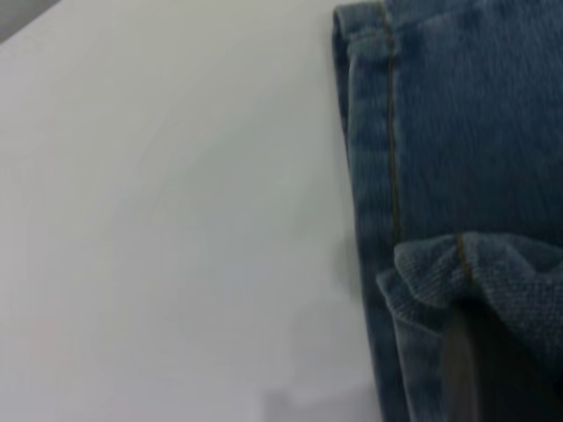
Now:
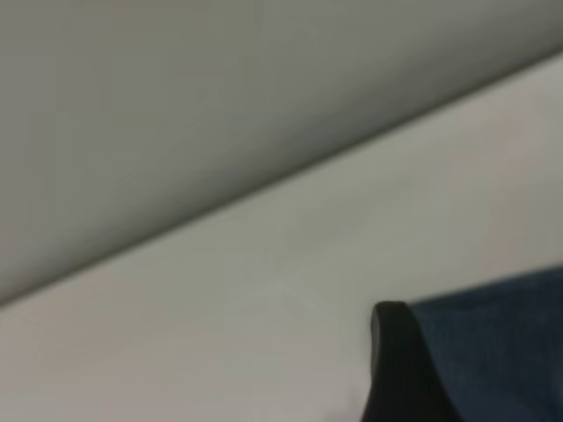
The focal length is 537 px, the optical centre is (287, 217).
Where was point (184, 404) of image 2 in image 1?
[194, 214]
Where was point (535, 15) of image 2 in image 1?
out of view
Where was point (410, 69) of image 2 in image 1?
out of view
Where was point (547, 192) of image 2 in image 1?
out of view
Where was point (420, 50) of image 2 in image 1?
out of view
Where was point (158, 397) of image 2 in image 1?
[148, 209]
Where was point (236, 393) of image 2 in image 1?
[284, 179]
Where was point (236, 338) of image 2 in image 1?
[268, 87]
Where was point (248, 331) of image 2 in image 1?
[289, 72]
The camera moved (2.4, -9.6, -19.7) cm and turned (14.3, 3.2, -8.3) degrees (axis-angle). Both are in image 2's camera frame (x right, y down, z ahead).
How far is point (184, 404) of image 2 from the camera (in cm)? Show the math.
Same point in image 1: (194, 214)
Lens distortion: small
With the camera's turn undone = (194, 214) rotated by (-14.3, -3.2, 8.3) degrees = (151, 335)
Disparity in y = 335 − 404 = -69 px
Pixels from centre = 335 − 217 = 118 px
Depth = (focal length × move down − pixels from centre × move ahead) / disparity = (537 × (-9.6) − 118 × (-19.7)) / (-69) = (-5155.2 − (-2324.6)) / (-69) = -2830.6 / (-69) = 41.0 cm
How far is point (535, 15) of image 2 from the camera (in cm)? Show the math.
Same point in image 1: out of view, so can't triangulate
Estimated depth ≈ 53.4 cm
